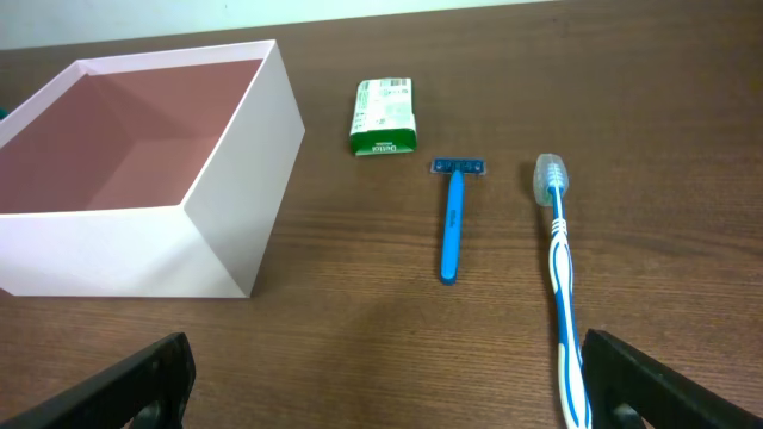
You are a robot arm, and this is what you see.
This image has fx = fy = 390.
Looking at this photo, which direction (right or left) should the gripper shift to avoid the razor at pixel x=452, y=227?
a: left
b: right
a
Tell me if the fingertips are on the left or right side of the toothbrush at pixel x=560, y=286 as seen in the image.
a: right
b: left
b
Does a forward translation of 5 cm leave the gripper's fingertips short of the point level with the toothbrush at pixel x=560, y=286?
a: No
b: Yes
b
